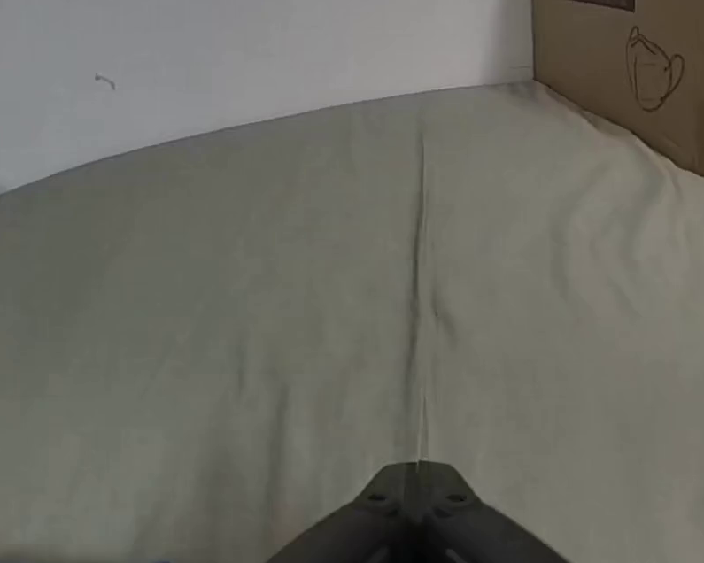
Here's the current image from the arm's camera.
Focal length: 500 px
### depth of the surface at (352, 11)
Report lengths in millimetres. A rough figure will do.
915

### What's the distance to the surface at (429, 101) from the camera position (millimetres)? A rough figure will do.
930

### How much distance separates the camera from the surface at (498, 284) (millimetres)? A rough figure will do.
412

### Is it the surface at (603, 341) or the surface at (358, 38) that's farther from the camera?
surface at (358, 38)

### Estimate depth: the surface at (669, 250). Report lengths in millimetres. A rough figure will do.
408

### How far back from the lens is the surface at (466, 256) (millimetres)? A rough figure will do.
457

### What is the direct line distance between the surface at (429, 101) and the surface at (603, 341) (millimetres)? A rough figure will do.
716

